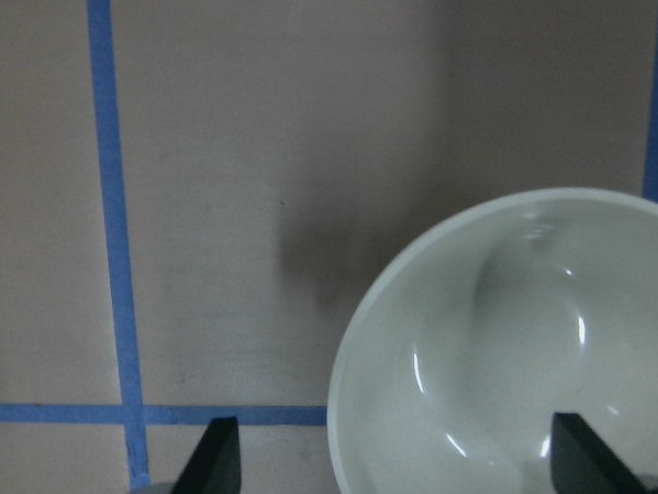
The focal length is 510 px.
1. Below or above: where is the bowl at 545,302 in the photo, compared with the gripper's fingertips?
above
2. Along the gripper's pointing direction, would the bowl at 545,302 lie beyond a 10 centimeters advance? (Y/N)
N
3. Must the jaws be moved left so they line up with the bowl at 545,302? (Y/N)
N
